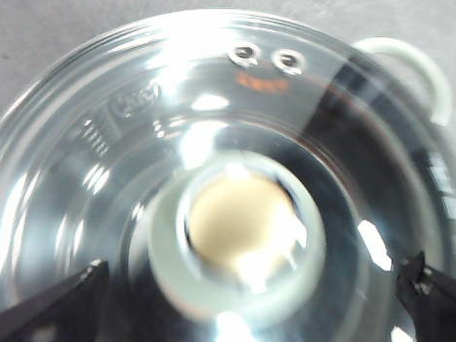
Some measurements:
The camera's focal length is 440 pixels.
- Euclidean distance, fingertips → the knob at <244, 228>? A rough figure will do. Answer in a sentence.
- The distance separating the knob at <244, 228> from the fingertips is 0.03 m.
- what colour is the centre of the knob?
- The centre of the knob is beige.
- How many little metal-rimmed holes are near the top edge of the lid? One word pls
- Two
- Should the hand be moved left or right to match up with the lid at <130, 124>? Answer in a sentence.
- The side of the gripper that the lid at <130, 124> is on is the left.
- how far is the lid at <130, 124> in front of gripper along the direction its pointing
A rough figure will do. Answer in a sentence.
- The along-axis distance from the fingertips to the lid at <130, 124> works out to 0.14 m.
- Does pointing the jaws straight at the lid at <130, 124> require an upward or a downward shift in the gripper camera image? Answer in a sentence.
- Seen from the hand camera, aiming at the lid at <130, 124> calls for a shift up.
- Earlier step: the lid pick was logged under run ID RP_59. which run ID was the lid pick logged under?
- Run ID RP_59
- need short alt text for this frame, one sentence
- Close-up from above of a shiny lid with a round knob, with dark gripper fingers at the lower edges.
